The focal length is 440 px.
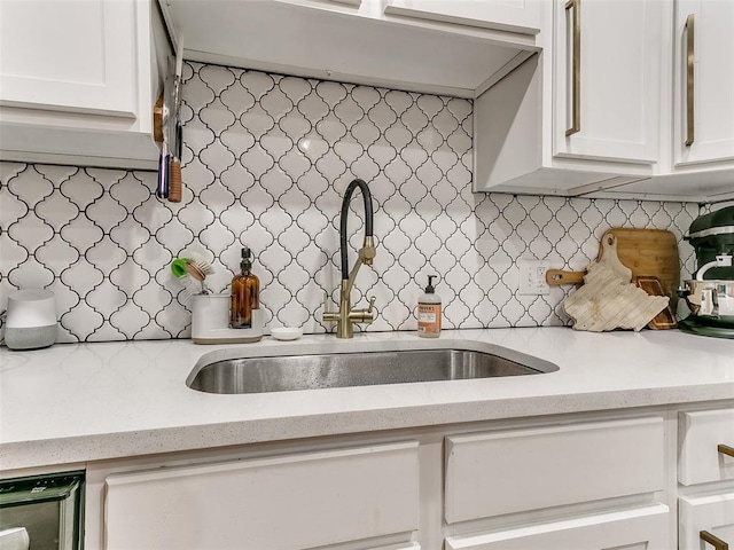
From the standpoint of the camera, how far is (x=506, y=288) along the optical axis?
1529 millimetres

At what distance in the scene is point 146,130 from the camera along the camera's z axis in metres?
0.89

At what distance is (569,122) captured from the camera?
1163mm

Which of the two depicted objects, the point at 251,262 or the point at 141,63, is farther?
the point at 251,262

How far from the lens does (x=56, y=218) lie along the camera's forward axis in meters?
1.13

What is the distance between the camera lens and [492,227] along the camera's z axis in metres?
1.51

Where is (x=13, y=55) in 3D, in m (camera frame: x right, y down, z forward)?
(-0.65, -0.40, 0.80)

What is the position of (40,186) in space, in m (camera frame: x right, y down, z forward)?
(-0.83, -0.23, 1.11)

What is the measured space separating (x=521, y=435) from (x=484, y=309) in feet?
2.57

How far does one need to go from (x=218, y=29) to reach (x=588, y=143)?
1006mm

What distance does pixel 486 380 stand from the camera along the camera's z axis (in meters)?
0.82

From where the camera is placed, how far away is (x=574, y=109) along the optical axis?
1152 millimetres

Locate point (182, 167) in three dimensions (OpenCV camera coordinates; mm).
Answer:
(-516, -301, 1229)

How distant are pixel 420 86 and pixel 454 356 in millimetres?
864

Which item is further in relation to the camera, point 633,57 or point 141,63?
point 633,57

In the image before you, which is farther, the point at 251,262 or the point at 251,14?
the point at 251,262

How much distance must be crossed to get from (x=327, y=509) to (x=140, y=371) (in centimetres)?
47

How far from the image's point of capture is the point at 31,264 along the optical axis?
43.7 inches

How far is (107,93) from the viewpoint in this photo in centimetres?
85

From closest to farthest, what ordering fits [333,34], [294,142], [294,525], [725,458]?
[294,525] → [725,458] → [333,34] → [294,142]

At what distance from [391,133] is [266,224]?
501 millimetres

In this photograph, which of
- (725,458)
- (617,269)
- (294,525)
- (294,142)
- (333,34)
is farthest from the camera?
(617,269)

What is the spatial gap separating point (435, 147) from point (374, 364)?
75 centimetres
